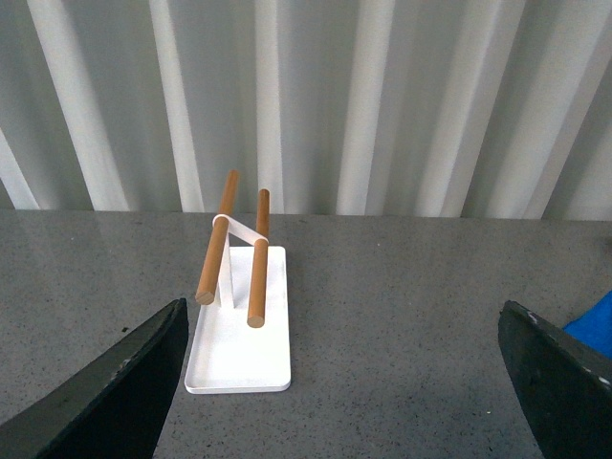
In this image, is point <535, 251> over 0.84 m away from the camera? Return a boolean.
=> false
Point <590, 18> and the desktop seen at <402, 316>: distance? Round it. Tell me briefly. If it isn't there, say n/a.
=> Taking depth into account, point <590, 18> and the desktop seen at <402, 316> are 0.50 m apart.
